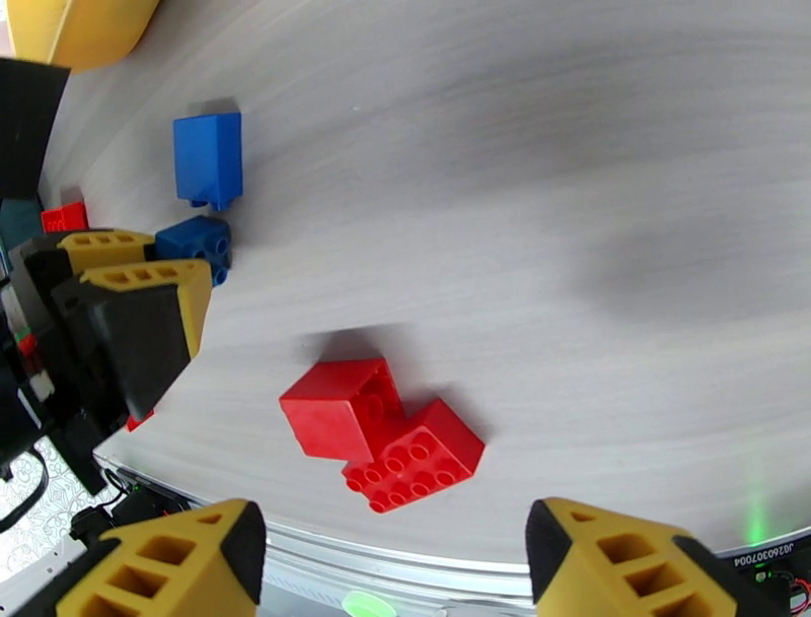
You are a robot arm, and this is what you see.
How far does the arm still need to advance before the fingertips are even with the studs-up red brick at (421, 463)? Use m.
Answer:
0.064 m.
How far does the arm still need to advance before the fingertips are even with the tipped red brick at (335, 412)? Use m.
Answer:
0.068 m.
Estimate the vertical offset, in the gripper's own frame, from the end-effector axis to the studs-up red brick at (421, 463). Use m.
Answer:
Down by 0.047 m.
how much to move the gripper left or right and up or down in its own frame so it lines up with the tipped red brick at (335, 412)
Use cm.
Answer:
Left by 2.8 cm, down by 2.2 cm.
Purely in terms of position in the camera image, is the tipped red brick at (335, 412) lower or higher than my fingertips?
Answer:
Higher.
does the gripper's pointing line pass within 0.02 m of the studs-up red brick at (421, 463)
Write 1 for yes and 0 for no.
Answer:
0
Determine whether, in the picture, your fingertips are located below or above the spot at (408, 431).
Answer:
Below.
